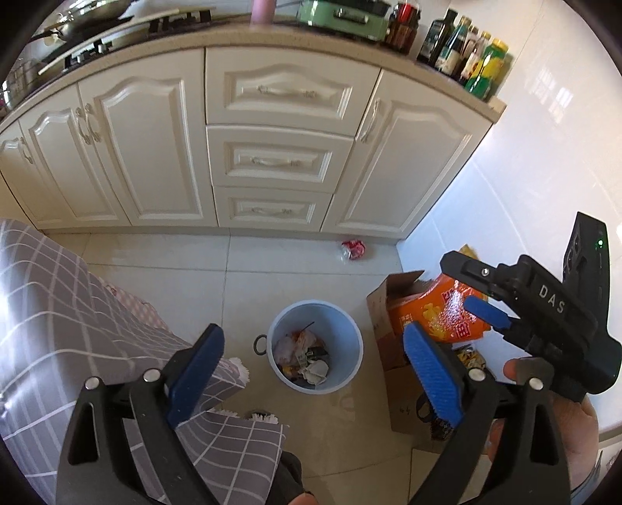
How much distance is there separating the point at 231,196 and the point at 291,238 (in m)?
0.350

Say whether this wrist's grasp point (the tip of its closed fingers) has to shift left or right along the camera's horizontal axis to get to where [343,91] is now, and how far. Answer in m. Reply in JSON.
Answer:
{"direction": "right", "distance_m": 0.076}

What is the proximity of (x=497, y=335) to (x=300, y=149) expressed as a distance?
2.634ft

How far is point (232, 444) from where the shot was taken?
0.199 meters

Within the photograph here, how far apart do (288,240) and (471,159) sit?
2.628ft

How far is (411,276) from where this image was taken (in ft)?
2.853

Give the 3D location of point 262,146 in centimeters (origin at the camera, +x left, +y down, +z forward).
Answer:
(13.8, -31.4, 60.0)

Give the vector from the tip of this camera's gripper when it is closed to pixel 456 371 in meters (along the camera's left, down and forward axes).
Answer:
(-0.053, 0.006, -0.061)

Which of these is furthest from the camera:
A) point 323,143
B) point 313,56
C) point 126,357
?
point 323,143

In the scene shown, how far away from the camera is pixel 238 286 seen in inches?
34.73

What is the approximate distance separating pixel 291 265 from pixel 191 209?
456mm

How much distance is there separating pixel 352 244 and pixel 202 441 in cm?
94.3

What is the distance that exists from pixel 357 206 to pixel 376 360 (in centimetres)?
59.0

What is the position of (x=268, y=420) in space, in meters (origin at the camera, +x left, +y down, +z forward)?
(0.065, 0.235, 0.289)

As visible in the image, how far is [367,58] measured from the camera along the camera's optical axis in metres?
0.387

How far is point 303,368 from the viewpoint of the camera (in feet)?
2.345

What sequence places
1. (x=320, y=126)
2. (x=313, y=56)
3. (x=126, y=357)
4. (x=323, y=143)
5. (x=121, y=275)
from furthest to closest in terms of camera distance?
(x=121, y=275) → (x=323, y=143) → (x=320, y=126) → (x=313, y=56) → (x=126, y=357)

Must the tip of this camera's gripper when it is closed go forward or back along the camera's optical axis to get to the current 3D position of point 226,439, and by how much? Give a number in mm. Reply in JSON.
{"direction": "forward", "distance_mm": 79}

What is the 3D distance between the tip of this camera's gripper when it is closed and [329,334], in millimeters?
644

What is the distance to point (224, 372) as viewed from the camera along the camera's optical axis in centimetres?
27.9

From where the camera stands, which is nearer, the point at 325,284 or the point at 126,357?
the point at 126,357

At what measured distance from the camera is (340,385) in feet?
1.729

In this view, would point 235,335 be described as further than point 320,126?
Yes

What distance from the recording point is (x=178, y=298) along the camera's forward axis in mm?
799

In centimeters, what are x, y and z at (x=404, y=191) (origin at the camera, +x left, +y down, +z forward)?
(-33.2, -24.7, 79.3)

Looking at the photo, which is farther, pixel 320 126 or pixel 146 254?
pixel 146 254

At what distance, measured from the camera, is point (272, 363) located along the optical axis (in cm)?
52.4
